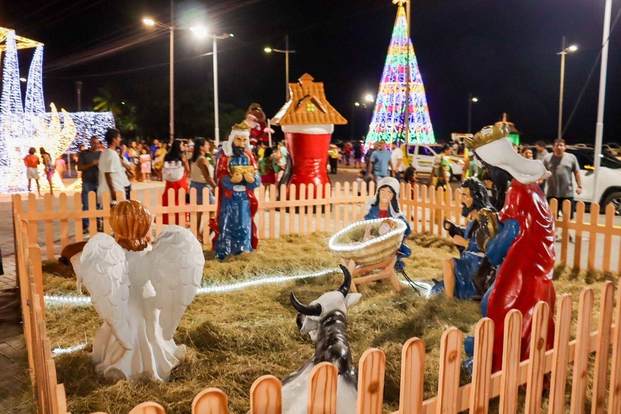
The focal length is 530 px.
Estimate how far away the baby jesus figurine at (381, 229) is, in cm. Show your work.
Edge pixels: (363, 234), (394, 223)
Actual size ≈ 36.8 cm
Size in pixels = √((394 − 363)² + (234 − 223)²) = 33 px
Distance = focal length × actual size ÷ size in pixels = 530 × 36.8 ÷ 33 = 591.0 cm
